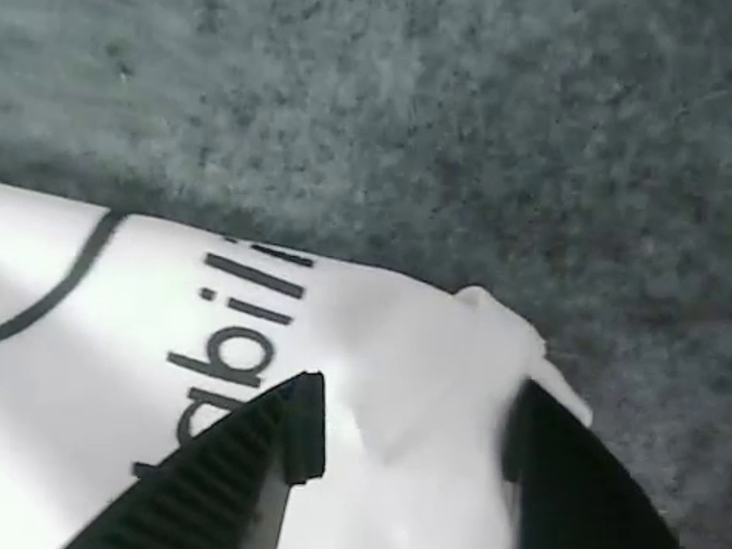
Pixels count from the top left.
Q: Need depth of pixel <307, 67> from the camera.
[A] 0.32m
[B] 0.20m
[C] 0.12m
A: C
Q: Depth to pixel <214, 212>, please.
[A] 0.13m
[B] 0.24m
A: A
Q: Camera distance of pixel <675, 358>?
[A] 0.14m
[B] 0.07m
A: A
Q: How far into the scene is pixel <711, 141>, counting from the camera?
[A] 0.07m
[B] 0.04m
[C] 0.13m
A: C
Q: What is the distance between pixel <711, 141> and pixel <305, 90>, measured point to point?
[A] 0.38m
[B] 0.13m
[C] 0.07m
[D] 0.22m
A: C
Q: Would pixel <720, 347> be more than 0.2m from the camera in this shot?
[A] Yes
[B] No
A: B
Q: Could you estimate how far pixel <305, 90> is from the camera?
[A] 0.07m
[B] 0.13m
A: B
